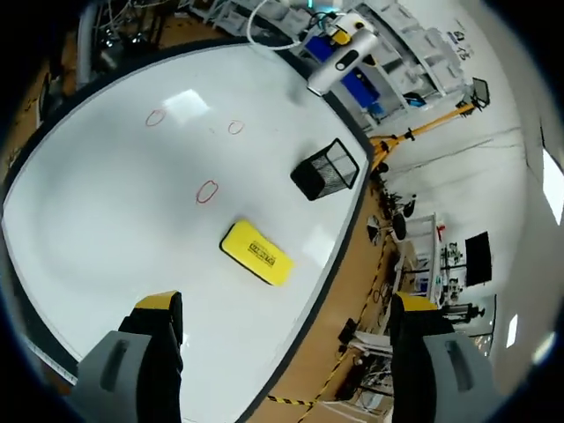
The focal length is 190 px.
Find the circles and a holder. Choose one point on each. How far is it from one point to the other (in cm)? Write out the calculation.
Circles: pixel (208, 193), depth ≈ 25.6 cm
Holder: pixel (326, 168), depth ≈ 29.8 cm
Difference in the image plane ≈ 18.7 cm
Depth difference = 29.8 - 25.6 = 4.2 cm
Total distance = √(difference in the image plane² + depth difference²) = √(18.7² + 4.2²) = 19.2 cm
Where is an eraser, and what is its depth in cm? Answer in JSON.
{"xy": [256, 254], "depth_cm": 25.1}
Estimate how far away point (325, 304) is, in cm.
137.6
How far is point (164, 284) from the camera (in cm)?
19.0
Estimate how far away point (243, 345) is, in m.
0.227
